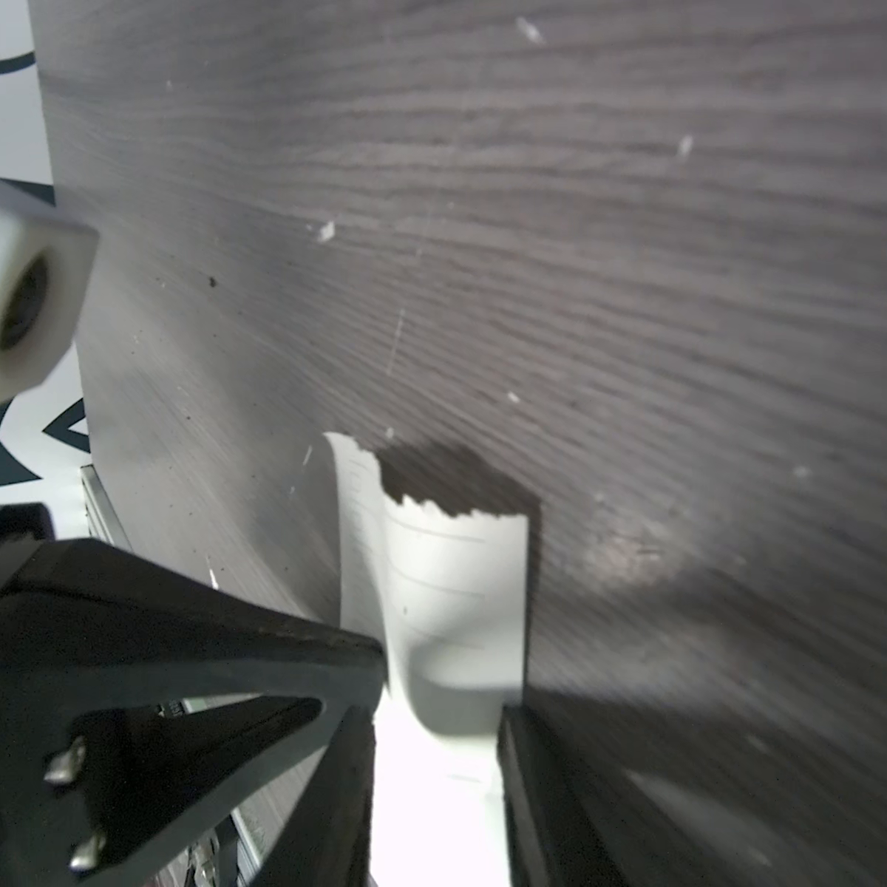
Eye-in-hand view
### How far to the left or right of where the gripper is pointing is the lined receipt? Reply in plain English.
0.2 in to the left to line up with the lined receipt.

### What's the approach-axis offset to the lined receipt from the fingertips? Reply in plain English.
Estimated 0.8 in.

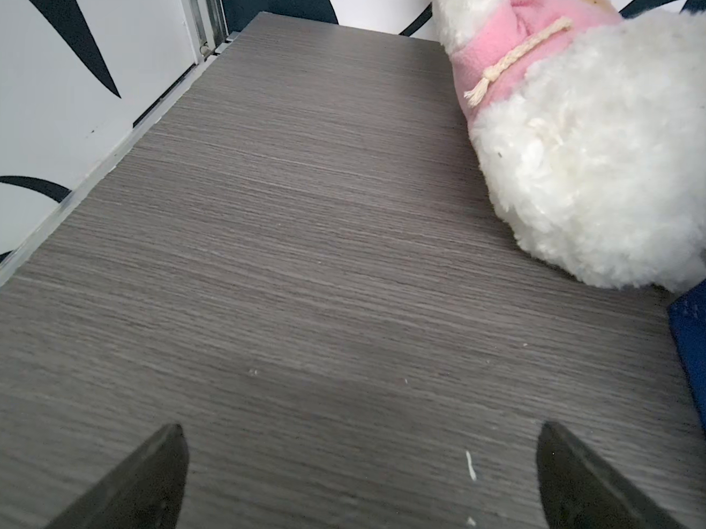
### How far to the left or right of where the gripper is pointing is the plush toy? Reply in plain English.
4.0 in to the right to line up with the plush toy.

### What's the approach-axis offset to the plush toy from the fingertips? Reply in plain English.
Estimated 3.7 in.

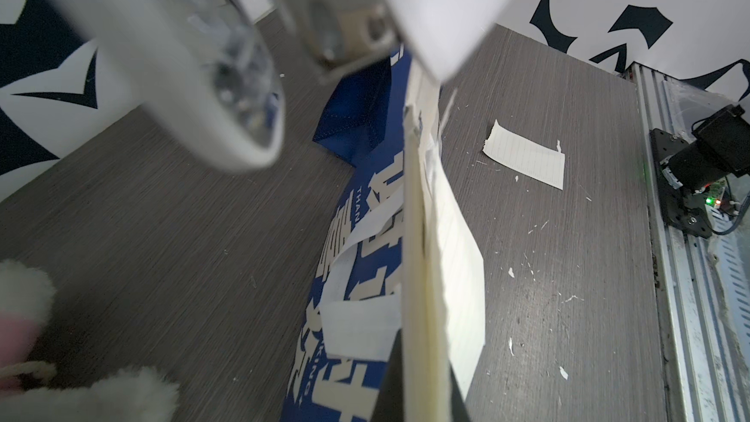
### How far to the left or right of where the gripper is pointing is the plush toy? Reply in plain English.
8.0 in to the left to line up with the plush toy.

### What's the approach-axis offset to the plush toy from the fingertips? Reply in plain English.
Estimated 1.9 in.

